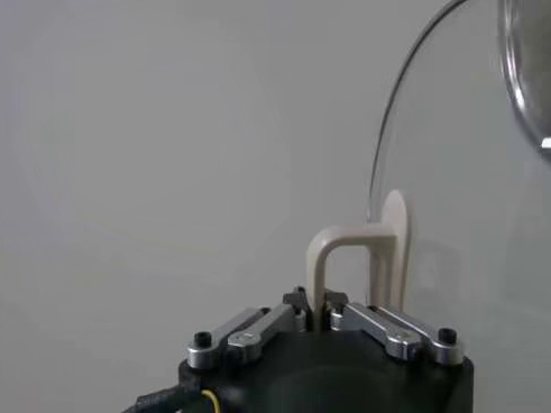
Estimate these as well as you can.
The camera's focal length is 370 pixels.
Depth reading at the spot at (129, 63)?

Approximately 23.6 inches

Depth reading at the spot at (396, 44)?

Approximately 20.4 inches

Depth reading at the spot at (204, 115)?

Approximately 22.9 inches

